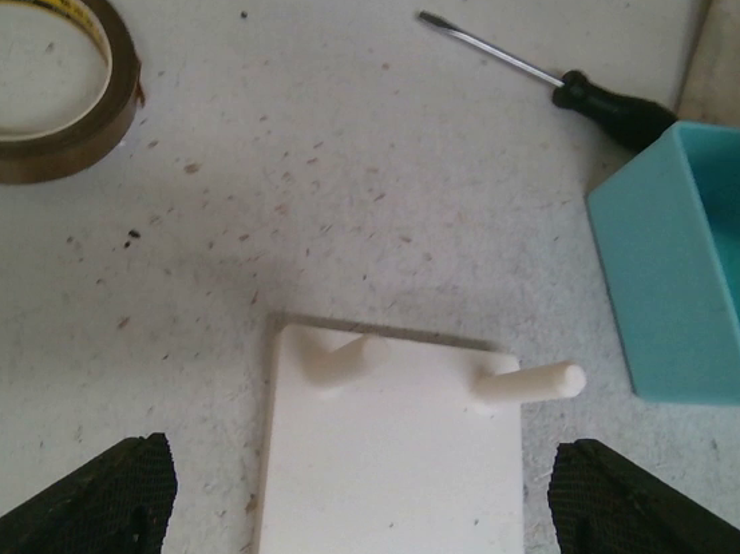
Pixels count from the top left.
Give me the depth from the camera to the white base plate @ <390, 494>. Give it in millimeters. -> 215 millimeters
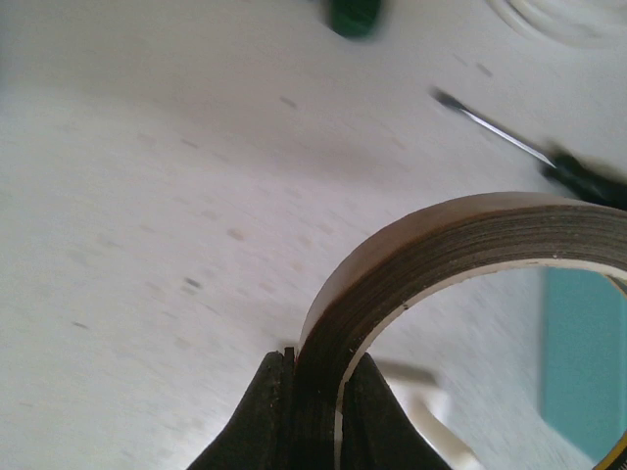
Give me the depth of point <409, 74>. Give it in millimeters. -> 274 millimeters
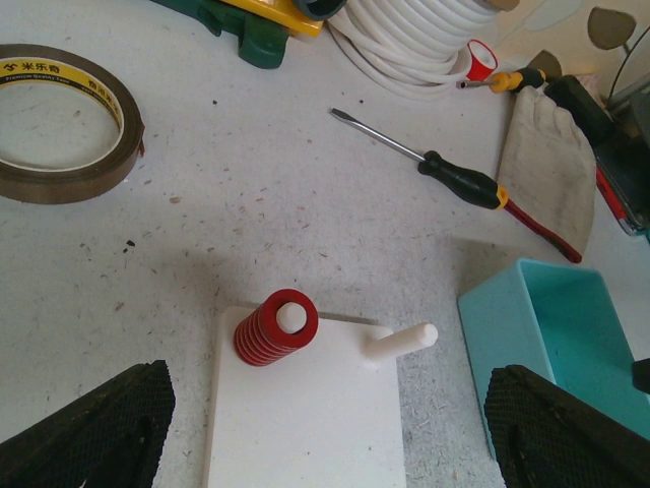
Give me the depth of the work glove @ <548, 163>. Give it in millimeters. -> 479 millimeters
